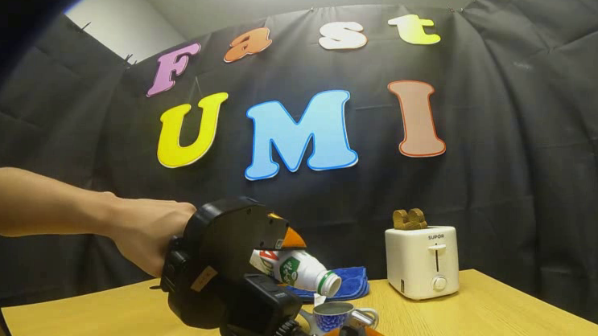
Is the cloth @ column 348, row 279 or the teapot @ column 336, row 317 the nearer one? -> the teapot
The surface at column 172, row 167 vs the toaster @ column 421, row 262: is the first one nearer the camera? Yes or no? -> no
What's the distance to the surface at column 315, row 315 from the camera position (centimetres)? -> 28.0 cm
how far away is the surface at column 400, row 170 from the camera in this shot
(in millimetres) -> 706 mm
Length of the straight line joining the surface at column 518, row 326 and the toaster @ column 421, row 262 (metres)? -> 0.244 m
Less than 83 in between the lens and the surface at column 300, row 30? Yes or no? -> yes
